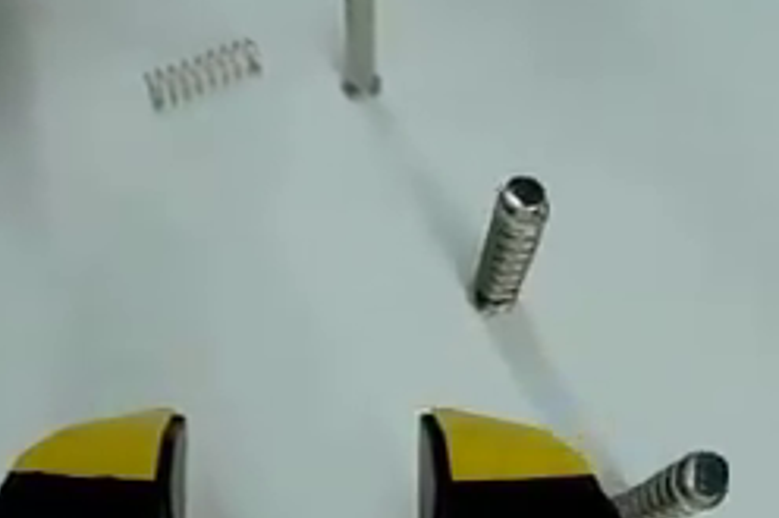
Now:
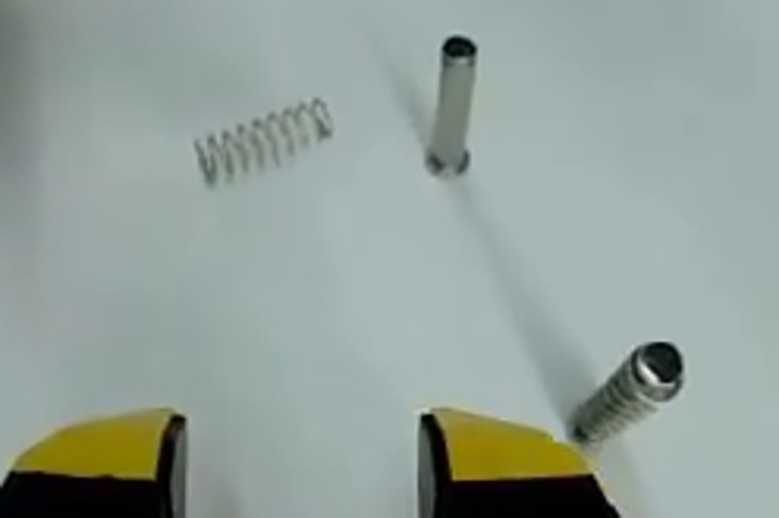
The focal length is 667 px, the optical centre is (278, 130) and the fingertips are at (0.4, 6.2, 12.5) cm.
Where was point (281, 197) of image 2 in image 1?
[219, 125]
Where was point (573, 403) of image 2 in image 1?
[475, 276]
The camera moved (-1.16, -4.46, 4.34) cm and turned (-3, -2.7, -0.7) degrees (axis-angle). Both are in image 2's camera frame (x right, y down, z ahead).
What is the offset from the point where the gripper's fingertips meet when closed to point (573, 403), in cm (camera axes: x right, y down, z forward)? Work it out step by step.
Match in image 1: (475, 276)
Lens distortion: too large to triangulate
Estimated depth ≈ 17.7 cm
Right of the camera ≈ 9.0 cm
Down from the camera ≈ 8.3 cm
From the fingertips = (right, down, depth) - fingertips = (9.0, 8.3, 17.7) - (0.4, 6.2, 12.5) = (8.6, 2.1, 5.2) cm
Would the fingertips close on that exact spot? no
